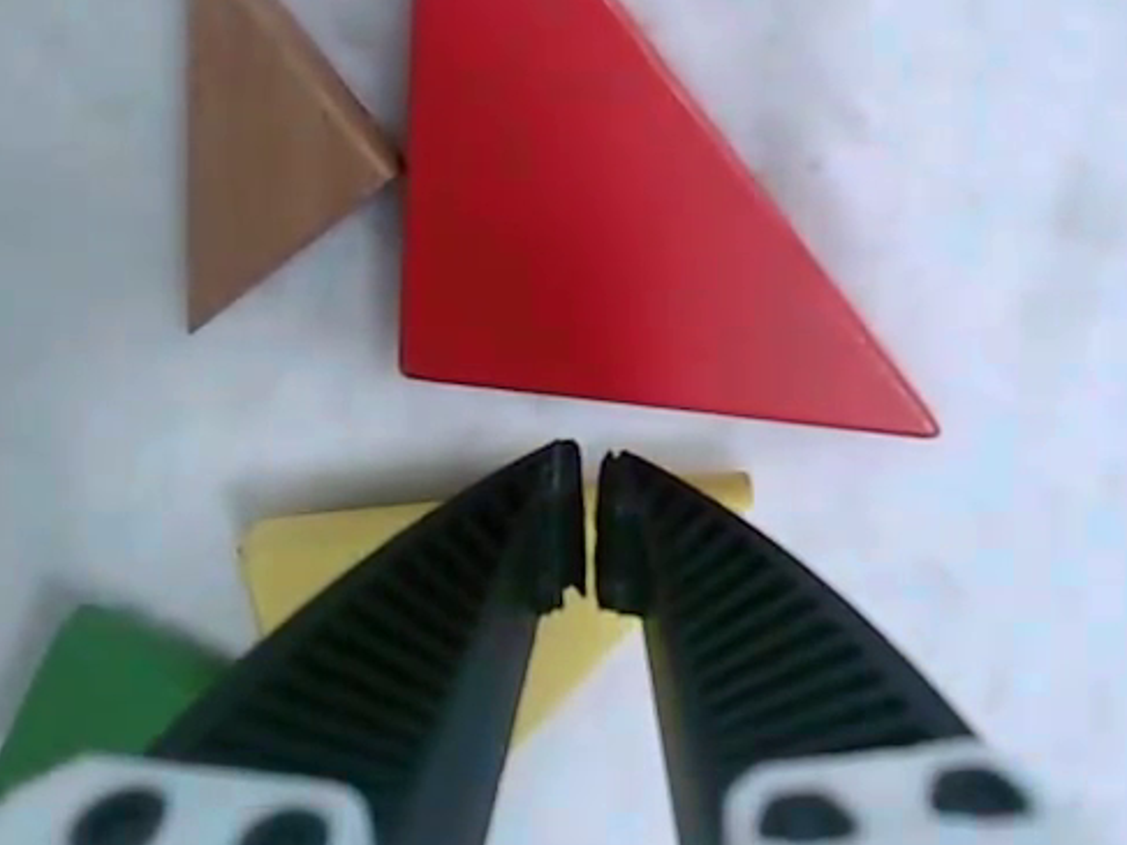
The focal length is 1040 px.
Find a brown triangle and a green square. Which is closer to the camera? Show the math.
Brown triangle: at (260, 130), depth ≈ 11.5 cm
Green square: at (86, 686), depth ≈ 14.1 cm
Depths: 11.5 < 14.1
Closer: brown triangle
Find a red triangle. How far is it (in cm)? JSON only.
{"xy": [584, 223], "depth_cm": 11.8}
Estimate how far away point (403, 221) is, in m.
0.12
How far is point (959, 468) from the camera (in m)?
0.13
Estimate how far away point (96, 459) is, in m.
0.14
